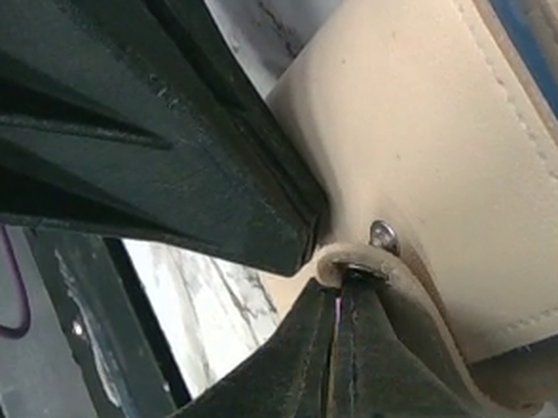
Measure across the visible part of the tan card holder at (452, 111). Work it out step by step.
Real size ≈ 7.8 cm
Edges: (344, 5), (548, 398)
Size in pixels = √((548 - 344)² + (398 - 5)²) = 443 px
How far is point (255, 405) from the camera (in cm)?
8.3
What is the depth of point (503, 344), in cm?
12.2
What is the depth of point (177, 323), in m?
0.288
